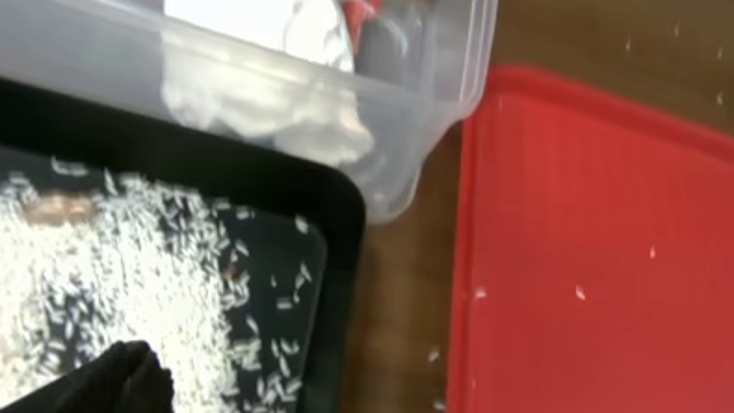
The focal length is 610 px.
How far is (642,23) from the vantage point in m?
0.511

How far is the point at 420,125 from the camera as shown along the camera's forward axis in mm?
258

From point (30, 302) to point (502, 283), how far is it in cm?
21.8

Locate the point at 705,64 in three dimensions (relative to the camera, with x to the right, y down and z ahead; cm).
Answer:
(30.9, -12.9, 50.5)

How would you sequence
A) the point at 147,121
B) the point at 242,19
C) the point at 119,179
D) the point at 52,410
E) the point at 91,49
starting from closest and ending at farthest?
the point at 52,410
the point at 91,49
the point at 147,121
the point at 119,179
the point at 242,19

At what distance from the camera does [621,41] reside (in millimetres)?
485

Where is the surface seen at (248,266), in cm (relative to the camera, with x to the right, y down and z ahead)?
(-5.5, 2.8, 30.0)

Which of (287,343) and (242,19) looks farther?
(242,19)

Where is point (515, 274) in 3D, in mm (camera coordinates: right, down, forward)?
(84, 38, 336)

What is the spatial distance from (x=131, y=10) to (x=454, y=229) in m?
0.196

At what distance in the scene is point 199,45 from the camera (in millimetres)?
239

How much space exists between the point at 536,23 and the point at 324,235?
0.885 ft

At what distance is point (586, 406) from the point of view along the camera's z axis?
30.5 cm

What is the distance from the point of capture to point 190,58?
0.248 meters

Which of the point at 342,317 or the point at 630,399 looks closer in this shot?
the point at 342,317

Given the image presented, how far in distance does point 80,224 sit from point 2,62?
7.5 cm

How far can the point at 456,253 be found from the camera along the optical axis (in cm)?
33.2

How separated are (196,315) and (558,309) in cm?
18.7

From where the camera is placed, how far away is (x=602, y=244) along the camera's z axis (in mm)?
362

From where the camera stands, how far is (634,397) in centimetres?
31.4

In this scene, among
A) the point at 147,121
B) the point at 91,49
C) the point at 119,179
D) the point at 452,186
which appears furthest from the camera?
the point at 452,186

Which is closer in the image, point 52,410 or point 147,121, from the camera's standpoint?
point 52,410

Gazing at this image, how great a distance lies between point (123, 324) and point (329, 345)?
86 millimetres
